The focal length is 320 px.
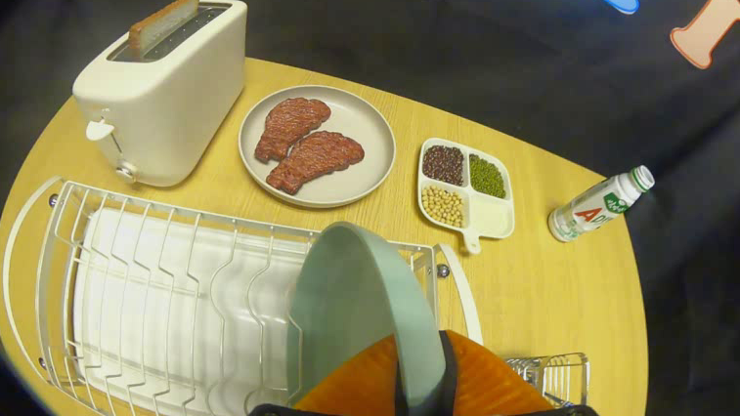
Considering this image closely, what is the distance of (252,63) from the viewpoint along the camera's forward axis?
470 millimetres

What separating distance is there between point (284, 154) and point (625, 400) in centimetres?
70.0

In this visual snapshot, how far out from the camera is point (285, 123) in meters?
0.40

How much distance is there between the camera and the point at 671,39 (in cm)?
31.8

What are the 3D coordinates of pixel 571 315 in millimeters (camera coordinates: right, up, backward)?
(293, -189, -384)

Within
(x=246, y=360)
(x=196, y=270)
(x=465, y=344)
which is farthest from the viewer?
(x=196, y=270)

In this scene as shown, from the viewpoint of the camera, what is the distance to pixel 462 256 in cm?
38.9

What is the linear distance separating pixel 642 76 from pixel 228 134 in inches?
30.60

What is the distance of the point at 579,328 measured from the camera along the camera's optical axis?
1.229 ft

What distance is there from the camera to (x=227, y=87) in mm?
357

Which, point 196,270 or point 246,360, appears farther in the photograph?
point 196,270

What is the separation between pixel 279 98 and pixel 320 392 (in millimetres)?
419

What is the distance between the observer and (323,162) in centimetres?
38.2

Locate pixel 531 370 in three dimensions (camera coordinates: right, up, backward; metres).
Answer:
(0.178, -0.222, -0.294)

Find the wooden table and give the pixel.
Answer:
(558, 285)

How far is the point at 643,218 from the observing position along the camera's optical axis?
683mm

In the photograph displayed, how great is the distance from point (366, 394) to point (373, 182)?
325 millimetres

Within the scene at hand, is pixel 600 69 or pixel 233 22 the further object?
pixel 600 69
